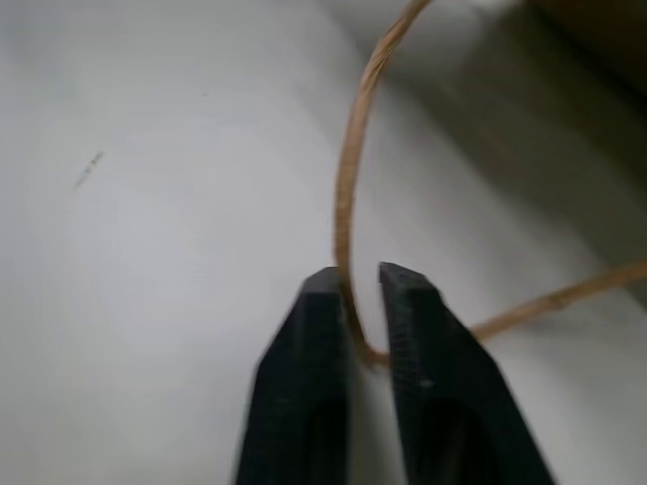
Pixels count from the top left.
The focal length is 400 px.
[INFO] the surface at 495,277 z distance from camera: 4.4 inches.
[INFO] the surface at 447,136 vs the surface at 421,301 closest: The surface at 421,301.
[INFO] measured distance the surface at 421,301 to the surface at 502,378: 0.8 inches.
